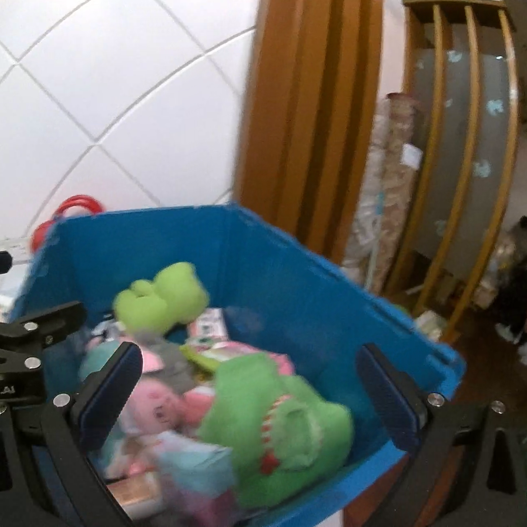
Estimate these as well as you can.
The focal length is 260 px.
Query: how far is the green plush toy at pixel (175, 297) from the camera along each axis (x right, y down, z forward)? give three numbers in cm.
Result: (-15.0, 6.0, 51.5)
